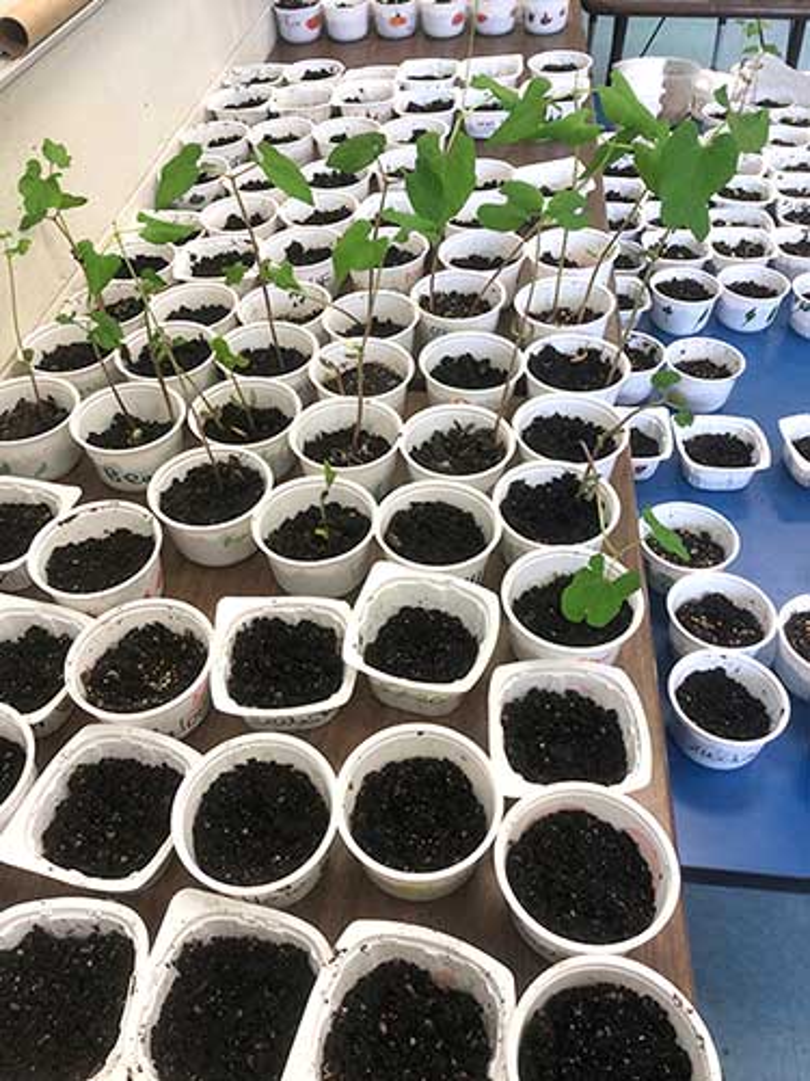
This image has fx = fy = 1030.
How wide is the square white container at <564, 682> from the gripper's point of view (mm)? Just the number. 103
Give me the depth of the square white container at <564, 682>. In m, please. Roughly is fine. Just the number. 0.67
